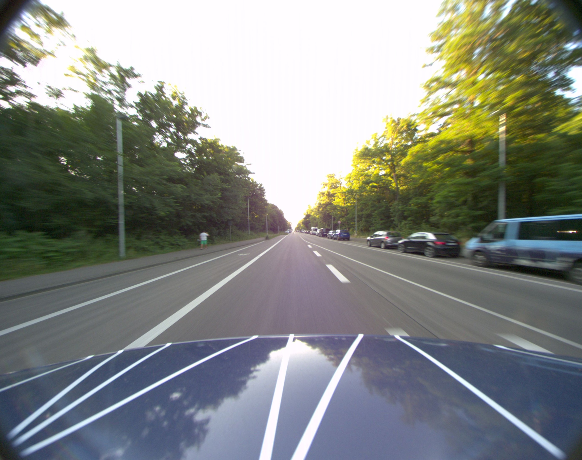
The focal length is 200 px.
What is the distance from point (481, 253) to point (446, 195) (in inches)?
320

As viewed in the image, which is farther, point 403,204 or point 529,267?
point 403,204

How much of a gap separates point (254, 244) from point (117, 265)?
17.1 m

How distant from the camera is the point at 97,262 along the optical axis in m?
11.2

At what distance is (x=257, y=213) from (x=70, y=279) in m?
43.0

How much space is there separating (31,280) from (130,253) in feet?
14.7

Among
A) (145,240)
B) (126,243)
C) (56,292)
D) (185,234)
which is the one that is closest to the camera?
(56,292)

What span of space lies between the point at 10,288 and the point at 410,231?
28.3 m

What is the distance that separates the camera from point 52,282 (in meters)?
7.39

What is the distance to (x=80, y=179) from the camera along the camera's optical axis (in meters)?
11.7

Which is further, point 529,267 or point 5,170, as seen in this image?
point 5,170

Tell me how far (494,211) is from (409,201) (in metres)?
10.9

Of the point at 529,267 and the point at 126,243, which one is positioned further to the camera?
the point at 126,243

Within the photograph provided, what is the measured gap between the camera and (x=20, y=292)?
247 inches

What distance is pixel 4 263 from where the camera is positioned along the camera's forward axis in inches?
310

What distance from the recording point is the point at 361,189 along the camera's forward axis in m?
34.2

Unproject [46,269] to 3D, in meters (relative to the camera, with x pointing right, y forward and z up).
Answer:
(-10.71, 8.90, -1.63)

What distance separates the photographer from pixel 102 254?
11617 millimetres

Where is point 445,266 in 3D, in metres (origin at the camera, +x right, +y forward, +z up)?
(7.15, 9.53, -1.57)

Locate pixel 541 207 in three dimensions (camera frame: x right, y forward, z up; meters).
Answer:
(17.67, 14.49, 1.76)

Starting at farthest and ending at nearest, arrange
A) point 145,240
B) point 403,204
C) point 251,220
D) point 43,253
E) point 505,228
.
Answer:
1. point 251,220
2. point 403,204
3. point 145,240
4. point 43,253
5. point 505,228

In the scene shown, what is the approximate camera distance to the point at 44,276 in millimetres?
8304

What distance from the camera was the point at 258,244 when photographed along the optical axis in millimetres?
25418
